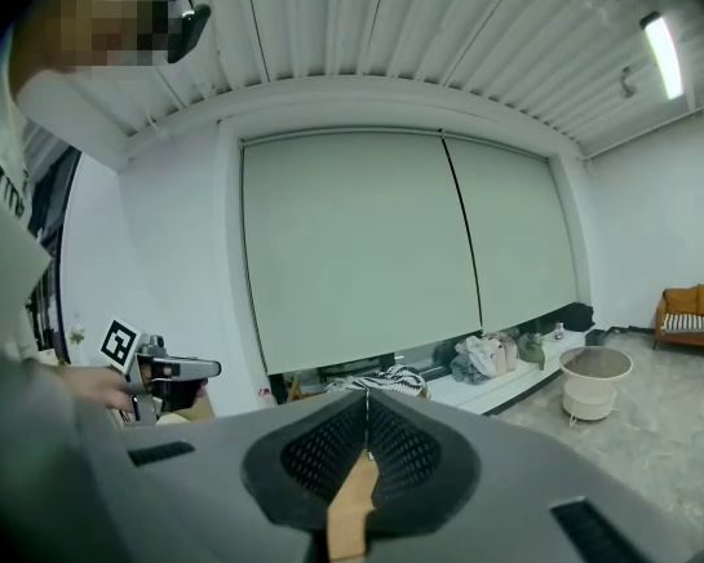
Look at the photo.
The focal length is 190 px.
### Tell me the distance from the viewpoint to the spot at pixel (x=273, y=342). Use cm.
approximately 130.0 cm

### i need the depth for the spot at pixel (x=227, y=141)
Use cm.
approximately 115.4 cm

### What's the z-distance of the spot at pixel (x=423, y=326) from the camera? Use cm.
approximately 137.5 cm

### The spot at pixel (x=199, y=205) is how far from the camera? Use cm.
approximately 111.4 cm

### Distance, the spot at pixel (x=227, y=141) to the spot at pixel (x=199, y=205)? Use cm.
approximately 51.8 cm

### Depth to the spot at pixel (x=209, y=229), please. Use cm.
approximately 110.9 cm

